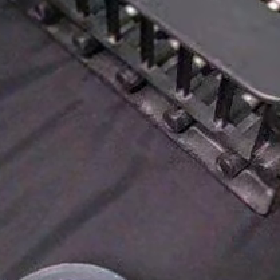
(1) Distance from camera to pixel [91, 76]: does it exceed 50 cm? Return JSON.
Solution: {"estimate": false}
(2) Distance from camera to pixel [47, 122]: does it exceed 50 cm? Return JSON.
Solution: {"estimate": false}
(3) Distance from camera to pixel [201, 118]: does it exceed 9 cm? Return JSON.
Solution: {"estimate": true}
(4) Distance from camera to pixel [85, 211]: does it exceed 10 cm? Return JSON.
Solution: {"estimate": true}
